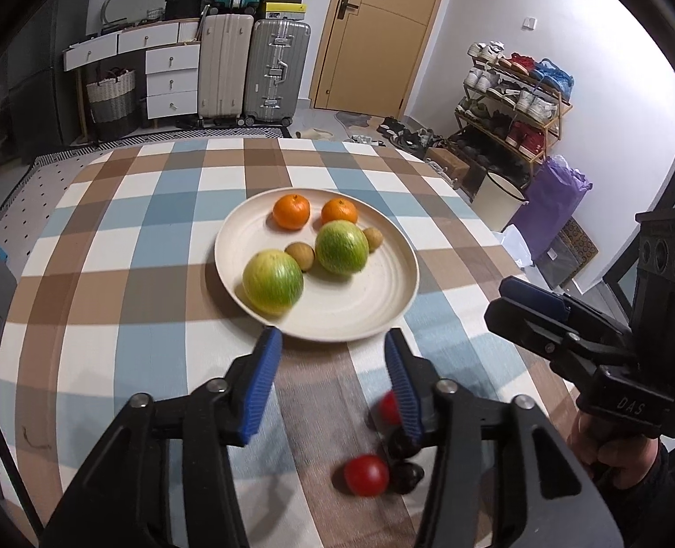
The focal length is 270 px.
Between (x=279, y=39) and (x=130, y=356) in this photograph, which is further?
(x=279, y=39)

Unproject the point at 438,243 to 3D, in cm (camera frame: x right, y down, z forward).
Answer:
(13.8, -4.0, 35.3)

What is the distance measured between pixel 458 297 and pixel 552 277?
135.6 cm

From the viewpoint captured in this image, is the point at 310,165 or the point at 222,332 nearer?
the point at 222,332

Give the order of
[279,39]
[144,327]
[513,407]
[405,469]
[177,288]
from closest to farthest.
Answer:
[513,407], [405,469], [144,327], [177,288], [279,39]

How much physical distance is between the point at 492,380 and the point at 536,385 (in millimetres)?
75

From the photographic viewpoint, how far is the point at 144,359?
167mm

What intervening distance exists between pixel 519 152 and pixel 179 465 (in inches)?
65.53

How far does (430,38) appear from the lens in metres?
1.66

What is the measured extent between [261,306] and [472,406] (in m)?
0.16

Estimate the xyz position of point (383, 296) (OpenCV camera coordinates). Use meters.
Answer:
(0.045, 0.022, 0.263)

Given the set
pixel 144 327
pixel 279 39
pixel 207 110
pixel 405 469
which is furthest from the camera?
pixel 207 110

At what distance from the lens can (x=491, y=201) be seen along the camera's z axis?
1.14 meters

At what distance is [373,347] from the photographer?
228mm

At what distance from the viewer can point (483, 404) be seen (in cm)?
6.9

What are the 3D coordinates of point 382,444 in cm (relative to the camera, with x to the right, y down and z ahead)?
(3.4, 12.8, 17.3)

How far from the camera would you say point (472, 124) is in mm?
1363

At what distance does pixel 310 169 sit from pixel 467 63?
214.2 centimetres

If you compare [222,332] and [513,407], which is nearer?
[513,407]

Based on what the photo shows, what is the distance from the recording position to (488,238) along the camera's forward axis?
402mm

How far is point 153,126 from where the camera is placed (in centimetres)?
130.3

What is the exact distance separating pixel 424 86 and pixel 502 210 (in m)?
1.70

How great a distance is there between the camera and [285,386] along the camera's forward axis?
18.9 cm
